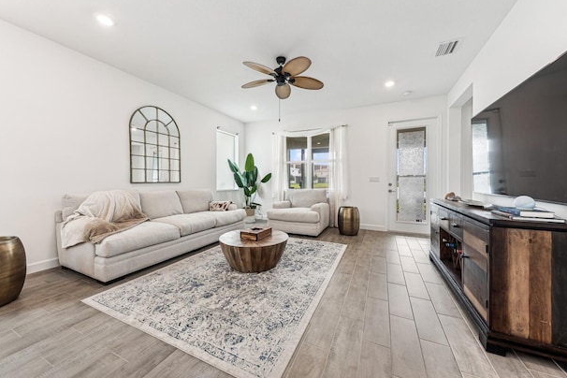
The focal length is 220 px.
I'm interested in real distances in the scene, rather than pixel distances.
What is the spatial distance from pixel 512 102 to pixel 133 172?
4.65m

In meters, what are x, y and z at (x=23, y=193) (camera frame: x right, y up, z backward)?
(-2.91, -0.04, -2.46)

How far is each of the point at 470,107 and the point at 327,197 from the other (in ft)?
10.0

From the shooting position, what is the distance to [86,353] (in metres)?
1.35

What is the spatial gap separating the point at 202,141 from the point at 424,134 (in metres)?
4.64

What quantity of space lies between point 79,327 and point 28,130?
7.74 feet

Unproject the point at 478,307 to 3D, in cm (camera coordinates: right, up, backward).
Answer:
(138, -83, -153)

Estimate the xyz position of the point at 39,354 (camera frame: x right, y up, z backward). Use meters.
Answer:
(-1.49, -1.00, -1.35)

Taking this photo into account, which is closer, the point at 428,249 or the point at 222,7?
the point at 222,7

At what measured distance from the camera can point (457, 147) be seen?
12.6 ft

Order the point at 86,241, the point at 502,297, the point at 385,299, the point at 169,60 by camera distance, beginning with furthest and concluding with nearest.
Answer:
1. the point at 169,60
2. the point at 86,241
3. the point at 385,299
4. the point at 502,297

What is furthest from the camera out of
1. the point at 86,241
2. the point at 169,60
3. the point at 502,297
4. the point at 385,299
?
the point at 169,60

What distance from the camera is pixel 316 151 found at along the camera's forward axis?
5362 millimetres

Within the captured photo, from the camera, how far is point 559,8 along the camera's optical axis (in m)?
1.47

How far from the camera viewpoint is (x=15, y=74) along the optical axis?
7.87 feet

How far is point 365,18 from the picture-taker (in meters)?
2.17

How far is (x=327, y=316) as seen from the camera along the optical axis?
1716 millimetres

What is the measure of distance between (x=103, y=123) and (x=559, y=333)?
4862mm

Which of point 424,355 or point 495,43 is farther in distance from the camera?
point 495,43

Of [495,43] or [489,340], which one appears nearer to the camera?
[489,340]

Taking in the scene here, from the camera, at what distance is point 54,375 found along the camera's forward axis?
119cm

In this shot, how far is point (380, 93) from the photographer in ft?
13.3

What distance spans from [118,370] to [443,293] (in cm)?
260
